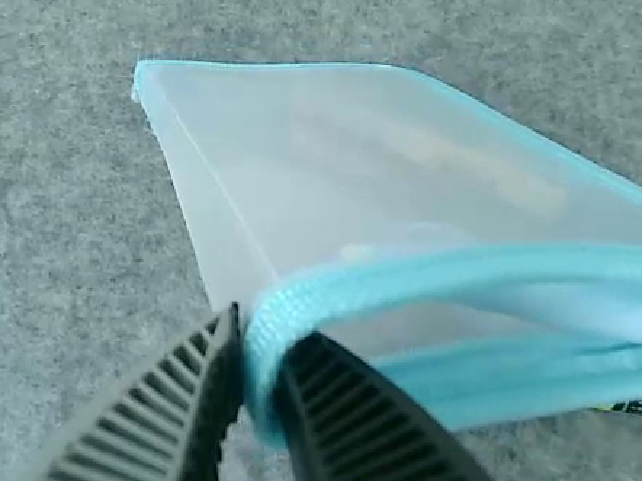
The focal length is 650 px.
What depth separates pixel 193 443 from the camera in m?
0.091

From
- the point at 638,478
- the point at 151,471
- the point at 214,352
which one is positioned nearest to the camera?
the point at 151,471

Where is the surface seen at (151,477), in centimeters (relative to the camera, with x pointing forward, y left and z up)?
(8.5, 2.2, -3.1)

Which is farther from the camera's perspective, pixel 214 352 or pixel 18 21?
pixel 18 21

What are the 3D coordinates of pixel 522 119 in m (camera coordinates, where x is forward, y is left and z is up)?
(0.300, -0.091, 0.055)

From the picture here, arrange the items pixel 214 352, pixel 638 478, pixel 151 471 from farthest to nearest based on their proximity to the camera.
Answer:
pixel 638 478
pixel 214 352
pixel 151 471

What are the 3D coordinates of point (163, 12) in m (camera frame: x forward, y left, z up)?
(0.312, 0.075, 0.108)

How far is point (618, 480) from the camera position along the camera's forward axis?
0.257m

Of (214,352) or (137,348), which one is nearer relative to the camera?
(214,352)

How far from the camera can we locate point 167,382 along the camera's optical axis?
102 millimetres

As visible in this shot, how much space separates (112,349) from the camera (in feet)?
0.878

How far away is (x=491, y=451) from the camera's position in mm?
259

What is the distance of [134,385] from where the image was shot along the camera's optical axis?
10.2 centimetres

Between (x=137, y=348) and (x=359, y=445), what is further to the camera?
(x=137, y=348)

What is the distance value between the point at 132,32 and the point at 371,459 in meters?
0.270

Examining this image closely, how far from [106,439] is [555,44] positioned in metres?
0.288

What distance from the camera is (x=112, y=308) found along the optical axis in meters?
0.272

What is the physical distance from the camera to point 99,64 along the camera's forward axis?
0.303m

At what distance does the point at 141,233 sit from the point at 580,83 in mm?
210

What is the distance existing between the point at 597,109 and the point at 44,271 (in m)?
0.254

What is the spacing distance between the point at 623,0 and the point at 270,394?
0.291 m

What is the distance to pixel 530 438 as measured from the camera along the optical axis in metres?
0.261
